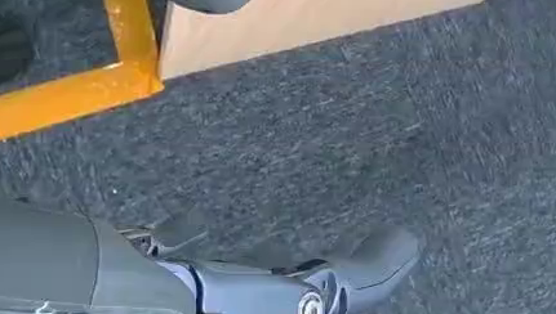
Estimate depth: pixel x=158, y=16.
83.5 centimeters
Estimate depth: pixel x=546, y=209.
94.8 centimeters
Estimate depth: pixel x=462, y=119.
92.5 centimeters
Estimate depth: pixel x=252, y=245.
84.7 centimeters
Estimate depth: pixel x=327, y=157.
87.6 centimeters
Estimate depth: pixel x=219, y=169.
84.2 centimeters
